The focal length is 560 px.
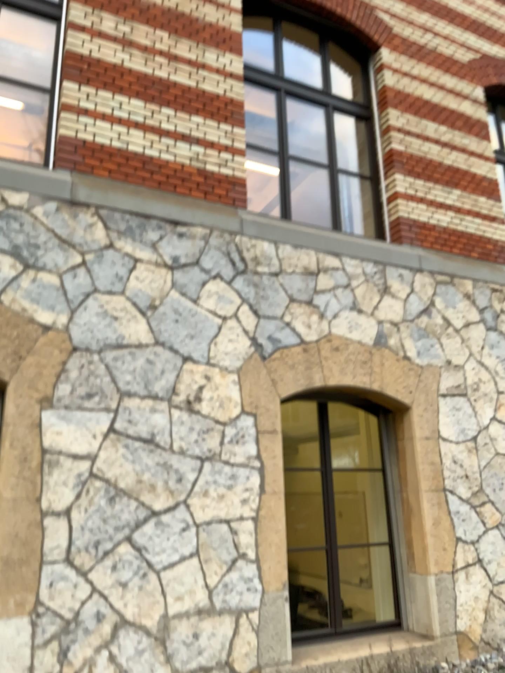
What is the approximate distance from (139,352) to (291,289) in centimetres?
144

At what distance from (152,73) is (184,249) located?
165 cm

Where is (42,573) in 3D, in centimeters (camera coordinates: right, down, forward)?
(-124, 145, 333)

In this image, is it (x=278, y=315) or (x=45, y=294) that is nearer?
(x=45, y=294)

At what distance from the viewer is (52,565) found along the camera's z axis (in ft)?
11.1

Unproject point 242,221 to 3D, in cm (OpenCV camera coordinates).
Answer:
(-8, -90, 469)

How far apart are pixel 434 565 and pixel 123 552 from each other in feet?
8.38

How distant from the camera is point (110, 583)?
3488 millimetres

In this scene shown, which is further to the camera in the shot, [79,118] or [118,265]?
[79,118]

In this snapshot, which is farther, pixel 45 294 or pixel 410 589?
pixel 410 589

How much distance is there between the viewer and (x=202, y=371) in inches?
164

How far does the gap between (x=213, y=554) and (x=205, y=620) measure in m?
0.40

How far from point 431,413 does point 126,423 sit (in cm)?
269

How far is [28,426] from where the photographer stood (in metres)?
3.51

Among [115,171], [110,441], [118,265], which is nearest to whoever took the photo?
[110,441]

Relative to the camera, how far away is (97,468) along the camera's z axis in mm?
3623

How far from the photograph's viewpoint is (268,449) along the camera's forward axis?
420cm

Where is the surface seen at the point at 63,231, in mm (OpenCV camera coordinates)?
(-1318, -686, 3936)

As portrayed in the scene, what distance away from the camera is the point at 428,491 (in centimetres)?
472

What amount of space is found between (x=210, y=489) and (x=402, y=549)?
1975 mm

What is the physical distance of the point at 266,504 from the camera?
13.4 feet

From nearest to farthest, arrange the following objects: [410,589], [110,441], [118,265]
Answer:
[110,441]
[118,265]
[410,589]

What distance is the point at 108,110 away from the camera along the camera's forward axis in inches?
178
